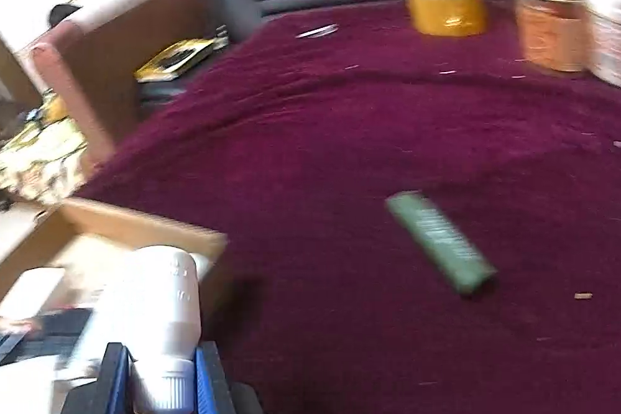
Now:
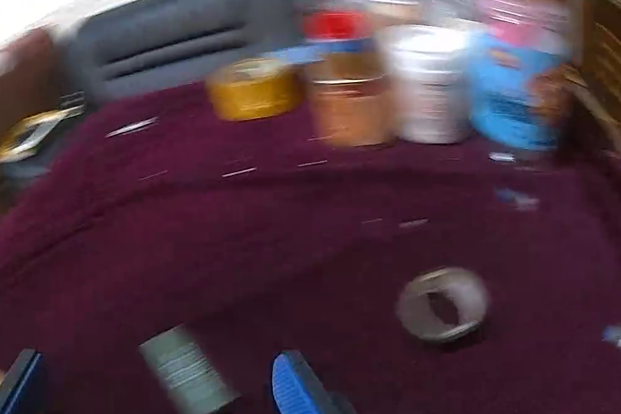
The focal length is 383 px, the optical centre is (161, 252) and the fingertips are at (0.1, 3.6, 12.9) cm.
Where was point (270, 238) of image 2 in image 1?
[493, 127]
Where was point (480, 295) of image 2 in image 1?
out of view
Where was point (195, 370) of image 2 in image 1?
[447, 234]
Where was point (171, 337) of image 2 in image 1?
[411, 200]
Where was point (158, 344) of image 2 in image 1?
[403, 202]
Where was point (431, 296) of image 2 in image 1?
out of view
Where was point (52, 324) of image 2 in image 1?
[243, 186]
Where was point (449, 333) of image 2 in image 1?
out of view
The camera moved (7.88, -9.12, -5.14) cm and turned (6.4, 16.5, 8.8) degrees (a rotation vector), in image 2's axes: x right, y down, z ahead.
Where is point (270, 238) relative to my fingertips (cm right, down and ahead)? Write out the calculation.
In image 1: (493, 127)
Lens distortion: too large to triangulate
Estimated depth ~ 32.7 cm
Right of the camera ~ 9.6 cm
Down from the camera ~ -1.2 cm
From the fingertips = (right, down, depth) - fingertips = (9.6, -1.2, 32.7) - (0.1, 3.6, 12.9) = (9.5, -4.8, 19.8) cm
Between the fingers? no
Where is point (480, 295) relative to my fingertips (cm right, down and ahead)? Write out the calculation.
In image 1: out of view, so can't triangulate
Estimated depth ~ 18.8 cm
Right of the camera ~ 21.3 cm
Down from the camera ~ 2.9 cm
From the fingertips = (right, down, depth) - fingertips = (21.3, 2.9, 18.8) - (0.1, 3.6, 12.9) = (21.2, -0.7, 5.9) cm
Between the fingers? no
